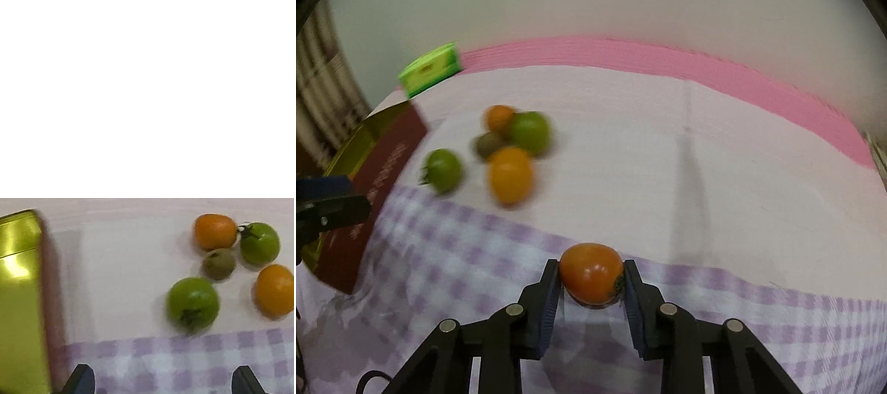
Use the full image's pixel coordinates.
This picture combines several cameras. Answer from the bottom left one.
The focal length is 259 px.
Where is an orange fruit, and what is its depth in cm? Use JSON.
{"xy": [277, 290], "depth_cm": 17.1}
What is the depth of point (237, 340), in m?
0.181
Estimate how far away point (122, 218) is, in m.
0.228
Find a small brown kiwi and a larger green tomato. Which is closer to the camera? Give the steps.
Small brown kiwi: pixel (218, 264), depth ≈ 18.6 cm
Larger green tomato: pixel (193, 304), depth ≈ 16.0 cm
Comparison: 16.0 < 18.6
Closer to the camera: larger green tomato
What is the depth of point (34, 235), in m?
0.188
